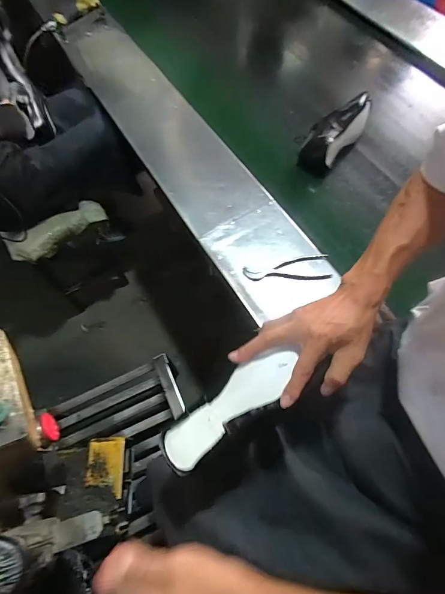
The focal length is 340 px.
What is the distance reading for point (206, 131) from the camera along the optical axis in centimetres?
100.8

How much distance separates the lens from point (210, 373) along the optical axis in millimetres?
1386

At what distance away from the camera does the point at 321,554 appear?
0.452 metres

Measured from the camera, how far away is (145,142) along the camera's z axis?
958 mm

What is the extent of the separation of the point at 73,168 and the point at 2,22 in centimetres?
145.4

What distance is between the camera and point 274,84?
3.988 feet

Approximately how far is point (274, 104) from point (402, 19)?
55.4 cm

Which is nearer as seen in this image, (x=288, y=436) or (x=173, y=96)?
(x=288, y=436)

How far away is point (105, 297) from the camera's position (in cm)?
157.0

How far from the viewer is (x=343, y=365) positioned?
15.76 inches

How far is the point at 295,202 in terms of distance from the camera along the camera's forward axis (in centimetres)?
89.7

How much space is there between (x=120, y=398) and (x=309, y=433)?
80.1 cm

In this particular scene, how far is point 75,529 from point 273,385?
1.363 feet

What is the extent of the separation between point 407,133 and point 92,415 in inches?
51.51

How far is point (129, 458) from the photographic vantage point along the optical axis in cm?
101.2

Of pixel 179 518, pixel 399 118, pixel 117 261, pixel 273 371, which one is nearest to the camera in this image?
pixel 273 371

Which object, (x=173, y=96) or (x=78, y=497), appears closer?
(x=78, y=497)

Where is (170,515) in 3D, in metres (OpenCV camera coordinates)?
(-0.080, 0.332, 0.512)

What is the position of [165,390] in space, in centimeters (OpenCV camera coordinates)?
(-19.0, 31.2, 112.0)

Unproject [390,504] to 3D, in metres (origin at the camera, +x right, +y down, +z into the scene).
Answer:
(0.222, 0.274, 0.446)

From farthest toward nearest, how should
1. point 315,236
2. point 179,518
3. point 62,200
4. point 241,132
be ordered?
point 62,200, point 241,132, point 315,236, point 179,518

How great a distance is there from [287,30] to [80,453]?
1996 millimetres

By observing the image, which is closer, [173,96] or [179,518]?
[179,518]
